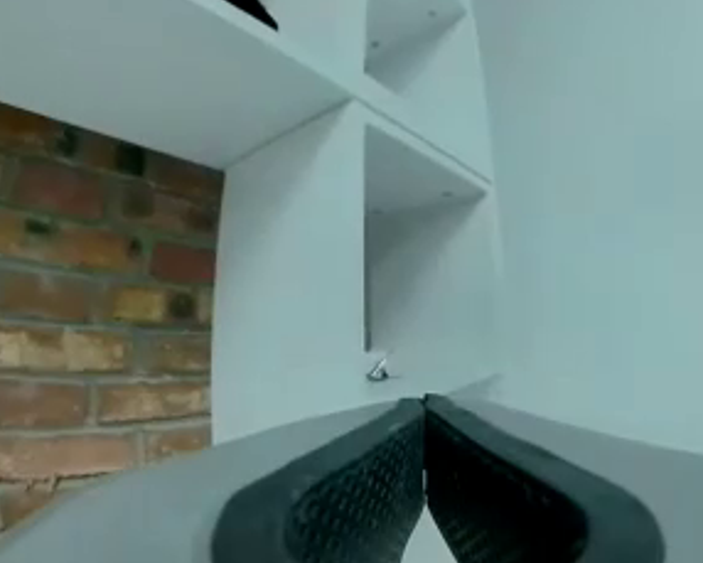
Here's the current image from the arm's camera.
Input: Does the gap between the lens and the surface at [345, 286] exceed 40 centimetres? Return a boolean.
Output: False
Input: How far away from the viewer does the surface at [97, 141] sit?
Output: Maybe 39.5 centimetres.
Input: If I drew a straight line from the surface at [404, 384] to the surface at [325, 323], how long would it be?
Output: Approximately 11.0 centimetres.
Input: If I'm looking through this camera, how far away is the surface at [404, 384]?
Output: The depth is 34.6 centimetres.
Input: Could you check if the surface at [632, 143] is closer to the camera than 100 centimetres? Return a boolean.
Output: True
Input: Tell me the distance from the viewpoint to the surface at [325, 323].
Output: Close to 28.9 centimetres.
